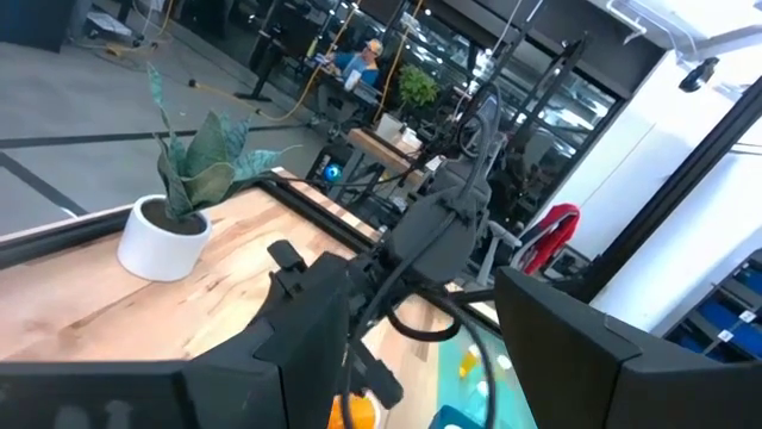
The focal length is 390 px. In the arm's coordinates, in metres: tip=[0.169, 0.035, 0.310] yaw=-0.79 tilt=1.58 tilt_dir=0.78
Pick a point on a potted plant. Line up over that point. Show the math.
Potted plant: at (205, 171)
Spot straight below the gripper: below the image
Offset right in the image: about -0.157 m
Offset up in the image: about 0.323 m
Image right, in the arm's axes = (cos(yaw), sin(yaw)) = (cos(-0.79), sin(-0.79)) = (0.704, -0.710)
Image up, in the arm's axes = (-sin(yaw), cos(yaw)) = (0.710, 0.704)
Move = offset right * image right + offset up * image up = -0.157 * (0.704, -0.710) + 0.323 * (0.710, 0.704) = (0.119, 0.339) m
Goal = tip + move = (0.169, 0.035) + (0.119, 0.339) = (0.288, 0.374) m
Distance to move = sqrt(0.119^2 + 0.339^2) = 0.359 m
Already lined up (within 0.02 m)? 0.359 >= 0.02, so no
